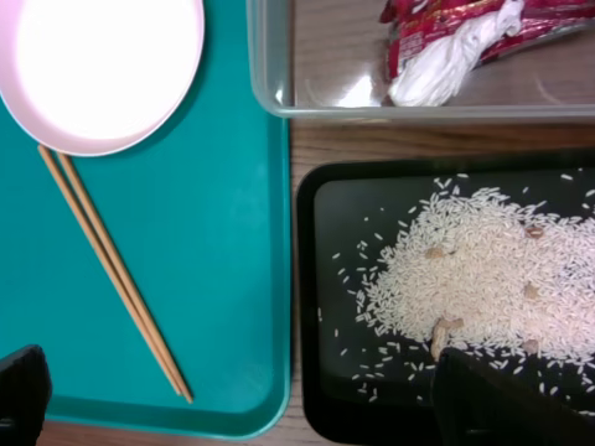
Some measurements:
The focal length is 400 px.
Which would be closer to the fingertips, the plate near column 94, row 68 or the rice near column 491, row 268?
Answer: The rice.
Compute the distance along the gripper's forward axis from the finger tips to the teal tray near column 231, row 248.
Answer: 20.9 centimetres.
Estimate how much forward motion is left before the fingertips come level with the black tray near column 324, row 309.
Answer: 17.9 centimetres.
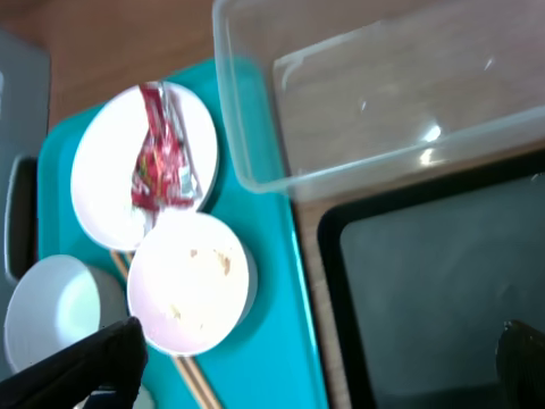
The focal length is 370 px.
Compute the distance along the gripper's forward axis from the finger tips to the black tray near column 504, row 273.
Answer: 17.2 centimetres.
